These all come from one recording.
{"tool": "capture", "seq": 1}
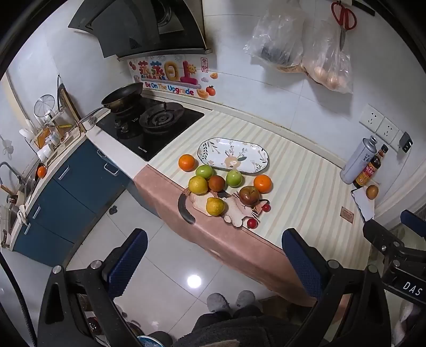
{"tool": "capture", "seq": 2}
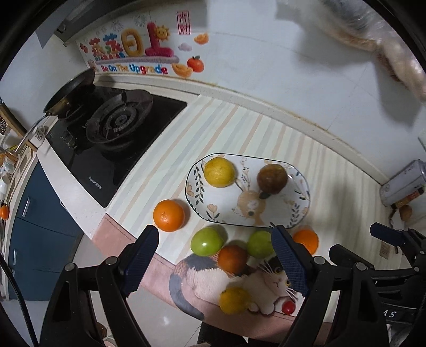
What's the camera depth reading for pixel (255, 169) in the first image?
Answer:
About 605 mm.
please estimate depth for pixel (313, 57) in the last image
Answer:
239 mm from the camera.
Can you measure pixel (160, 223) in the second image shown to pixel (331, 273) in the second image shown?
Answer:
About 288 mm apart.
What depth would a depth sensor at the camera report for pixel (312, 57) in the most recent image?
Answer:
It's about 238 mm away.
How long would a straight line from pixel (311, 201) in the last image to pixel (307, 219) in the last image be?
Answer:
Just about 49 mm.
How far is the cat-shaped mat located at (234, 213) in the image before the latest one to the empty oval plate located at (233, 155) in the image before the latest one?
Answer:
Somewhere around 249 mm.
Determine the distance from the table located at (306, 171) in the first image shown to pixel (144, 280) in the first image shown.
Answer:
Just about 1323 mm.
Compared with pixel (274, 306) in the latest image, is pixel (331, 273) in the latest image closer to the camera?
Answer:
yes
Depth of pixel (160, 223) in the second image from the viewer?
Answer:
About 294 mm from the camera.
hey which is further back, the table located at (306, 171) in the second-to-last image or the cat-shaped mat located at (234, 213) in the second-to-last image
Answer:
The table.
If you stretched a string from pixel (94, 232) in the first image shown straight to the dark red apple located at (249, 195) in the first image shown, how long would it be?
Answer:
Estimated: 1578 mm.
